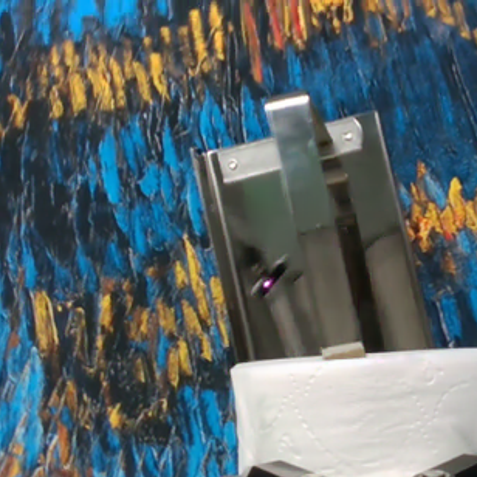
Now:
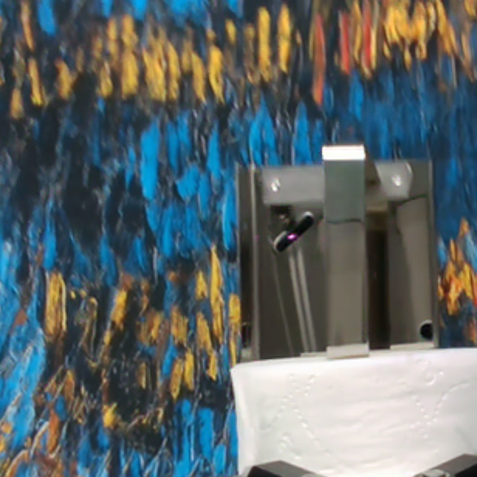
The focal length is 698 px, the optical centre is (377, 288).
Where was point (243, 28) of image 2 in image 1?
[177, 29]
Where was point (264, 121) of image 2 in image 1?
[211, 109]
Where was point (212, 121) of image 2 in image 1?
[162, 119]
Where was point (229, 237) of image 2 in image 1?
[199, 223]
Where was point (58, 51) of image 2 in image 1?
[7, 86]
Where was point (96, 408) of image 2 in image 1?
[101, 411]
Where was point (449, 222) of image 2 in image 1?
[406, 166]
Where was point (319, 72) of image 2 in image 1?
[255, 53]
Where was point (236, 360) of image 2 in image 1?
[228, 338]
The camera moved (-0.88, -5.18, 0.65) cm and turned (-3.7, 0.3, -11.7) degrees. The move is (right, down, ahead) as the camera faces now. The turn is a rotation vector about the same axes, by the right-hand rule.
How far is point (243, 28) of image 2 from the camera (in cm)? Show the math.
Same point in image 1: (177, 29)
Lens distortion: small
Without the rotation = (177, 29) rotated by (3.7, -0.3, 11.7) degrees = (230, -61)
Parallax in y = -61 - 28 = -89 px
Pixels from centre = -61 - 288 = -349 px
Depth = (focal length * move down - pixels from centre * move ahead) / parallax = (698 * (-5.18) - (-349) * 0.65) / (-89) = (-3615.64 - (-226.85)) / (-89) = -3388.79 / (-89) = 38.1 cm
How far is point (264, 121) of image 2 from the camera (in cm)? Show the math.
Same point in image 1: (211, 109)
Lens distortion: small
Without the rotation = (211, 109) rotated by (3.7, -0.3, 11.7) degrees = (249, 29)
Parallax in y = 29 - 121 = -92 px
Pixels from centre = 29 - 288 = -259 px
Depth = (focal length * move down - pixels from centre * move ahead) / parallax = (698 * (-5.18) - (-259) * 0.65) / (-92) = (-3615.64 - (-168.35)) / (-92) = -3447.29 / (-92) = 37.5 cm
